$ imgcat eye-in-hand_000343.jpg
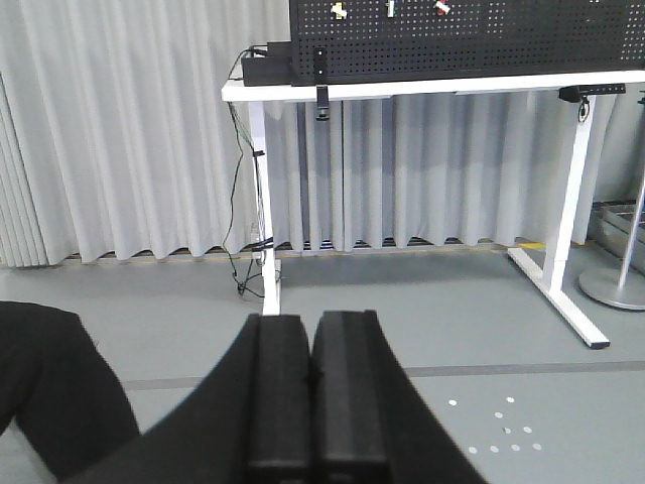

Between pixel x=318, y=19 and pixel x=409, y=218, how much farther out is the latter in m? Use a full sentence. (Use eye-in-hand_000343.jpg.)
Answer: From the camera, pixel x=409, y=218 is more distant than pixel x=318, y=19 by 0.98 m.
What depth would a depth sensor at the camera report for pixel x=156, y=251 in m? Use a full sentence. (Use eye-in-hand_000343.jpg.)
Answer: Pixel x=156, y=251 is at a depth of 2.22 m.
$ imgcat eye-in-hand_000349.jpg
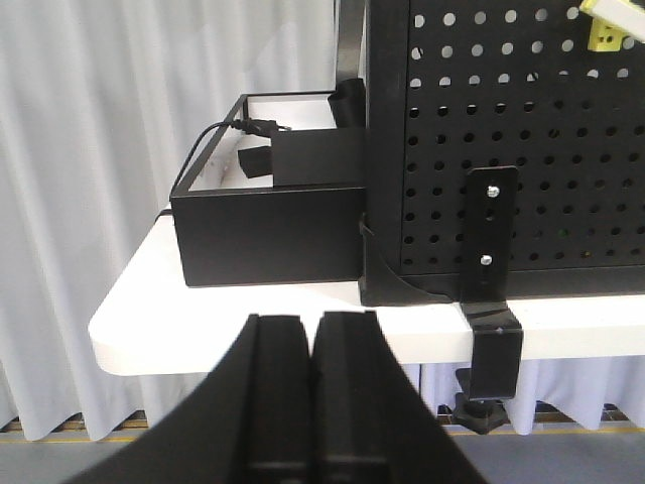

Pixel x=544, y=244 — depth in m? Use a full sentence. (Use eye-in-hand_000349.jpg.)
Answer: Relative to the camera, pixel x=544, y=244 sits at a depth of 0.32 m.
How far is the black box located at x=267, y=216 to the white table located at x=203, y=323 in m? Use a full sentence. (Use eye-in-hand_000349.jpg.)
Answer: Between the black box located at x=267, y=216 and the white table located at x=203, y=323, the distance is 0.08 m.
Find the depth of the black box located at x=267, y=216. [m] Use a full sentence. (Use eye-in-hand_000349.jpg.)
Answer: The black box located at x=267, y=216 sits 0.34 m from the camera.
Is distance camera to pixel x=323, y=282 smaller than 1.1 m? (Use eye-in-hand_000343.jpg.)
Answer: nope
